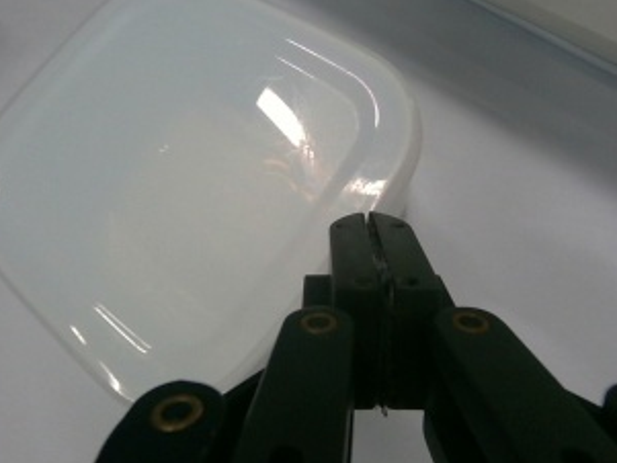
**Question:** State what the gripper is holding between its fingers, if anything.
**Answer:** The gripper isn't holding anything between its closed fingers.

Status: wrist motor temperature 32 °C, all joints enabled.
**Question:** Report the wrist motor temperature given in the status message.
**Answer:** 32 °C

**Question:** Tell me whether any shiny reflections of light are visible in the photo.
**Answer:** Yes, there are bright reflections on the translucent plastic surface.

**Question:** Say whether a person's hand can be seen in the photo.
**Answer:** No, no hand is visible.

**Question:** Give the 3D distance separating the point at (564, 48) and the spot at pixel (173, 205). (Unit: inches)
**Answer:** About 6.9 in

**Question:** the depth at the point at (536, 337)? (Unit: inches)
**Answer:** About 5.9 in

